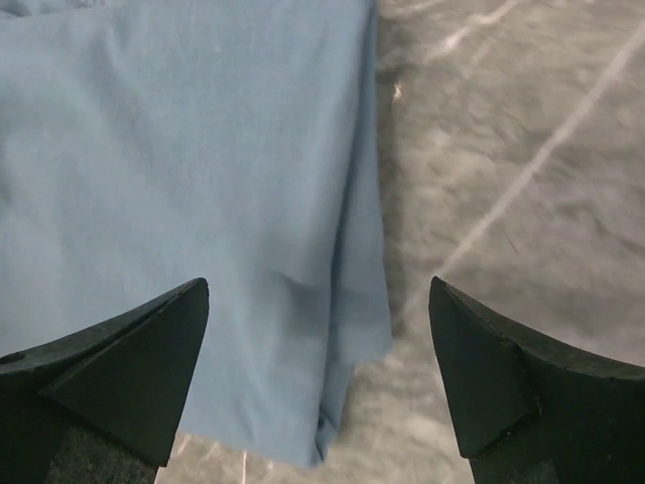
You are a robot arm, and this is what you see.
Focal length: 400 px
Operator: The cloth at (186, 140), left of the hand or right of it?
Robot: left
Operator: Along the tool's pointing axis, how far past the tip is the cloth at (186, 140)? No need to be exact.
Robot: 7 centimetres
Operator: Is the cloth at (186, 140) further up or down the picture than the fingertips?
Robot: up
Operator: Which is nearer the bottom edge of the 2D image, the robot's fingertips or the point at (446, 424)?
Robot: the point at (446, 424)
